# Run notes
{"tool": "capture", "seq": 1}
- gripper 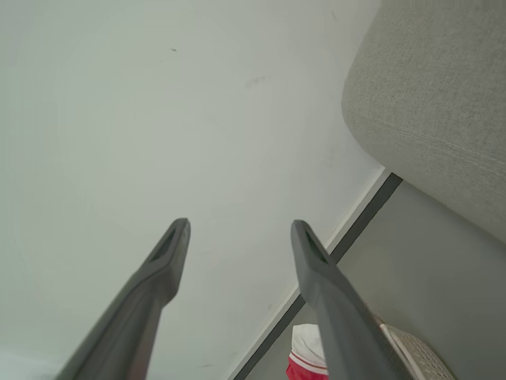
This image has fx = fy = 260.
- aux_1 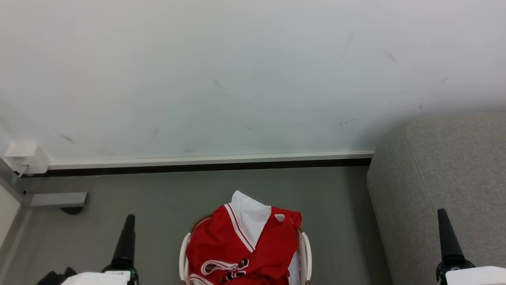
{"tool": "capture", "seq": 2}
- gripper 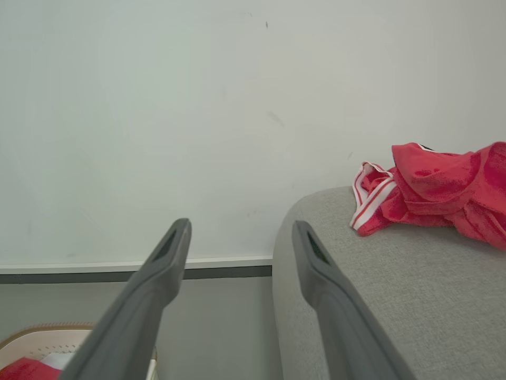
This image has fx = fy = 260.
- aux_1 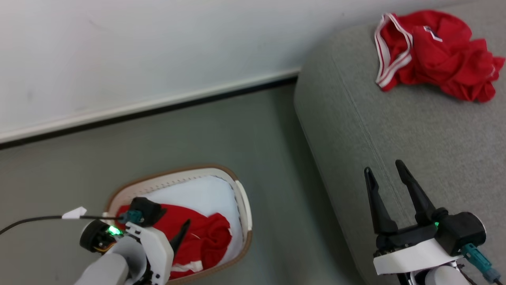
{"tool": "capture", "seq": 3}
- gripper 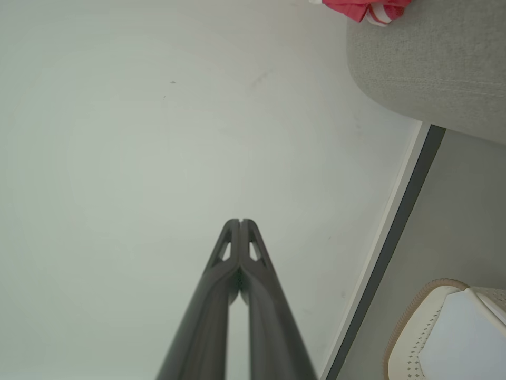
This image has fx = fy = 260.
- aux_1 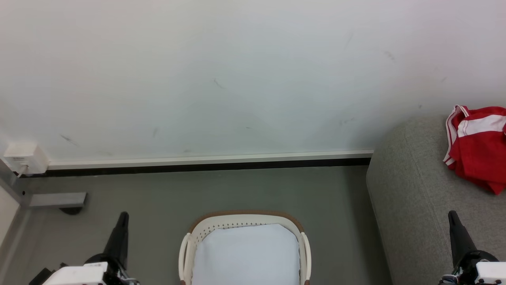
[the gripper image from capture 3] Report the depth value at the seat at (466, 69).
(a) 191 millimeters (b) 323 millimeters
(a)
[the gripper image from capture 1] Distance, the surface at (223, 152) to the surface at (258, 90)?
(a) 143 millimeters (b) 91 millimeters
(a)
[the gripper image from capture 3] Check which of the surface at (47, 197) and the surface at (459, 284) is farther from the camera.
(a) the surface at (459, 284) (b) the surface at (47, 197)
(b)
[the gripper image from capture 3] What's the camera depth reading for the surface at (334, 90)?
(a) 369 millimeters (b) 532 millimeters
(b)
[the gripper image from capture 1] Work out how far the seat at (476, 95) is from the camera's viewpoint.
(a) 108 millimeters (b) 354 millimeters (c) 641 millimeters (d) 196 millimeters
(d)
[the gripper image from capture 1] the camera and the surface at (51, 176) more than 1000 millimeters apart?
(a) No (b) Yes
(a)
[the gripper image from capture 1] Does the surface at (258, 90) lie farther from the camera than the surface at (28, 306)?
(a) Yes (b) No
(b)
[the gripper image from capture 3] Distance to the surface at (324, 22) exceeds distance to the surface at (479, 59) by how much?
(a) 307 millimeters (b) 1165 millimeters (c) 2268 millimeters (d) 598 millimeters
(a)
